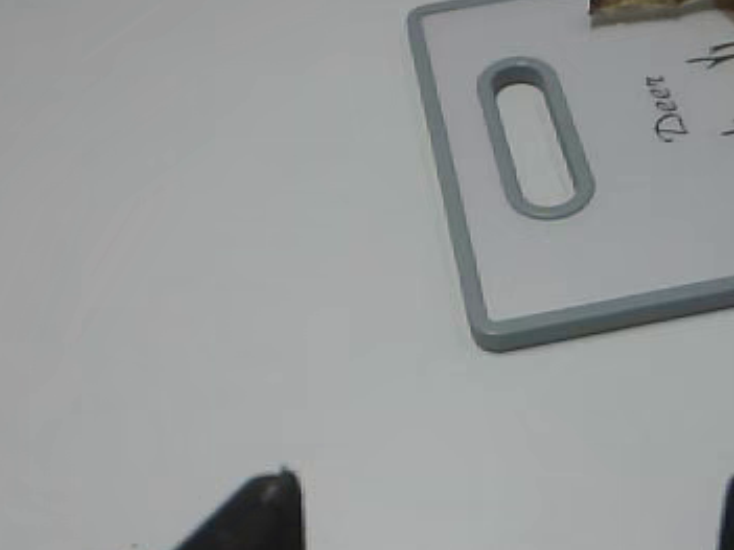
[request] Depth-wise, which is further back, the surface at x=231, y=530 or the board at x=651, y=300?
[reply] the board at x=651, y=300
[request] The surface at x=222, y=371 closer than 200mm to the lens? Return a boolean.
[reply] false
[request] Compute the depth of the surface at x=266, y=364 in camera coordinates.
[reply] 428mm
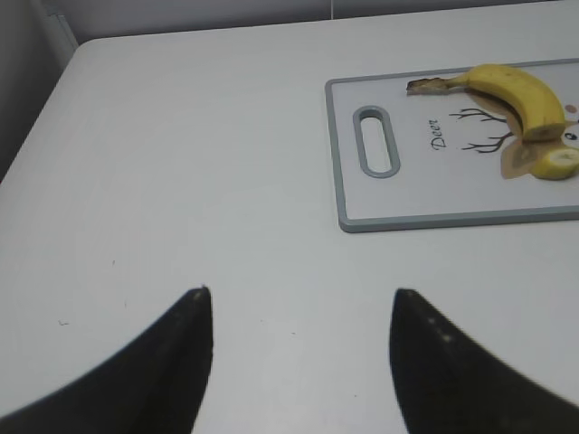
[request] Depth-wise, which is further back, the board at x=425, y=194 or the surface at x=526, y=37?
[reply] the surface at x=526, y=37
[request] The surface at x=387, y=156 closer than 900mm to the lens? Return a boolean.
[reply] true
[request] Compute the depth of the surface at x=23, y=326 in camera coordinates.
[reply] 382mm
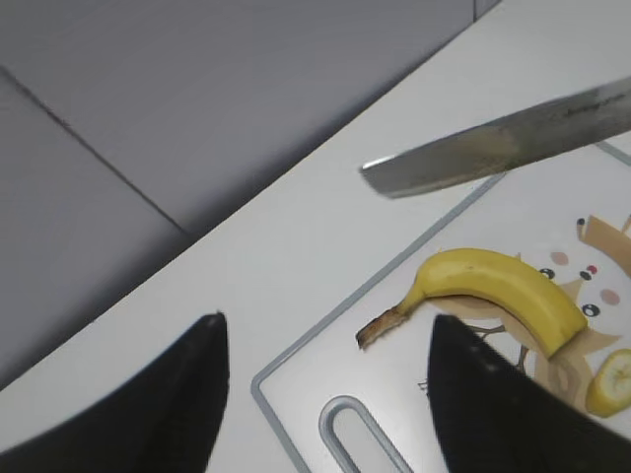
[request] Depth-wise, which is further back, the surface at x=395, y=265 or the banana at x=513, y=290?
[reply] the surface at x=395, y=265
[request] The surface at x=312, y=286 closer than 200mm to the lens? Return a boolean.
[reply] false
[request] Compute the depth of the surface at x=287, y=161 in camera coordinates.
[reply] 523mm
